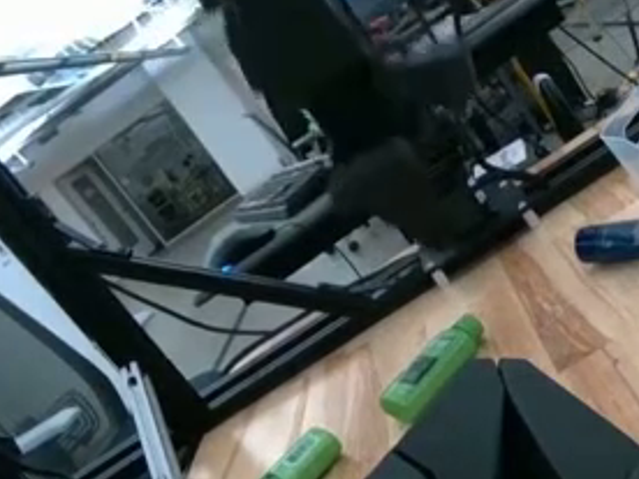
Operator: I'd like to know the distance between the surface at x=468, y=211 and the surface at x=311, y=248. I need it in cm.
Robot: 42.6 cm.
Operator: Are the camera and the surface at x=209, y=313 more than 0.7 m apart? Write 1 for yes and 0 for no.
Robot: 1
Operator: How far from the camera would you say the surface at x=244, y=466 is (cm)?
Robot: 66.2 cm.
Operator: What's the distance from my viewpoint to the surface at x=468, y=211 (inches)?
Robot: 29.2 in.
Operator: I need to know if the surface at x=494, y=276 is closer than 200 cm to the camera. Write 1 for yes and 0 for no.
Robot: 1
